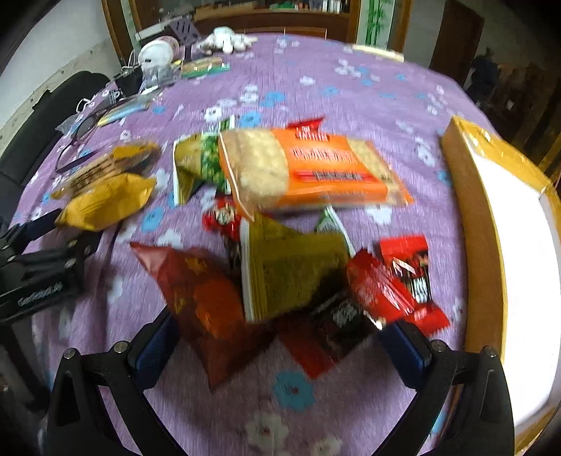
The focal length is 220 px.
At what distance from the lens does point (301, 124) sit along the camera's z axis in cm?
13.6

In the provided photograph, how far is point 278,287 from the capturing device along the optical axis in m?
0.095

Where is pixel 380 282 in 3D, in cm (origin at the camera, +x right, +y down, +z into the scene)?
(4.5, 2.0, 8.6)

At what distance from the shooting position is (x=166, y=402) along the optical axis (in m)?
0.083

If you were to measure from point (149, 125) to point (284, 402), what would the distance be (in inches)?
11.74

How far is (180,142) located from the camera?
127 millimetres

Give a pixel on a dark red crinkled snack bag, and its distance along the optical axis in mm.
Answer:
(203,309), 86 mm

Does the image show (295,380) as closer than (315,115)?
Yes

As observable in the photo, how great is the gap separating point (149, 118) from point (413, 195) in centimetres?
30.9

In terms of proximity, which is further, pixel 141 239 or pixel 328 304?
pixel 141 239

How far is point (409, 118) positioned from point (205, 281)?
28.1cm

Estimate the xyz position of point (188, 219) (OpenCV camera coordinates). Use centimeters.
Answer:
(-6.2, -1.2, 13.9)

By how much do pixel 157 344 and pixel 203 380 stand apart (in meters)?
0.039

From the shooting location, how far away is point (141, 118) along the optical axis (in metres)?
0.215

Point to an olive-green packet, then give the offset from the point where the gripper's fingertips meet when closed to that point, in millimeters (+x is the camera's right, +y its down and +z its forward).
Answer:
(291, 274), offset (4, -20, -34)

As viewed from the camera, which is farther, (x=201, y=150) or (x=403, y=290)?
(x=201, y=150)

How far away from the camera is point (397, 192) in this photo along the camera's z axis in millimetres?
124

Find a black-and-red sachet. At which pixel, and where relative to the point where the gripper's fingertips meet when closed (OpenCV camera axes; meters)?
(330, 326), offset (0.024, 0.007, -0.033)

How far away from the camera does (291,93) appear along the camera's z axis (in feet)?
0.716

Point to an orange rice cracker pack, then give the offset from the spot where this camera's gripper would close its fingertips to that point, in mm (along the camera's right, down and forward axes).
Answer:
[316,168], offset (19, -74, -16)

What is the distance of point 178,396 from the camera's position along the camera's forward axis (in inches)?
3.40

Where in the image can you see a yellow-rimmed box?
[473, 218]
